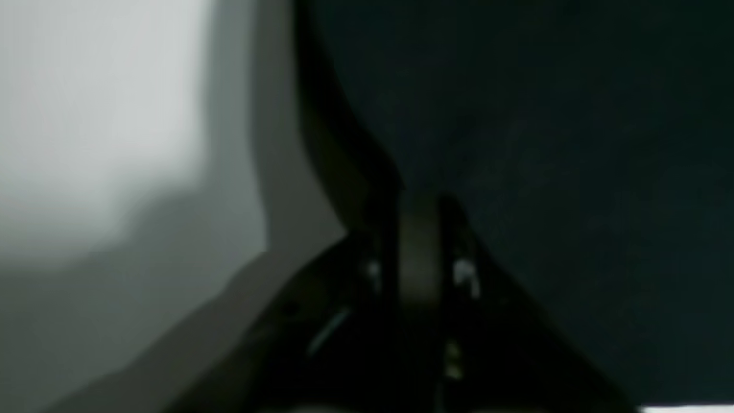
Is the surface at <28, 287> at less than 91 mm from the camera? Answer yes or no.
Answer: No.
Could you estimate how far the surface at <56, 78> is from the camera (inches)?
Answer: 4.7 in.
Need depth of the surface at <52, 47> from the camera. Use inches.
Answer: 4.7 in.
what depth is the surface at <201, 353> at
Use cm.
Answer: 12.2 cm.
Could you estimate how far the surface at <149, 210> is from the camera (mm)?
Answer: 122 mm.
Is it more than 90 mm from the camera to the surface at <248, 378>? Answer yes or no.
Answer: No.
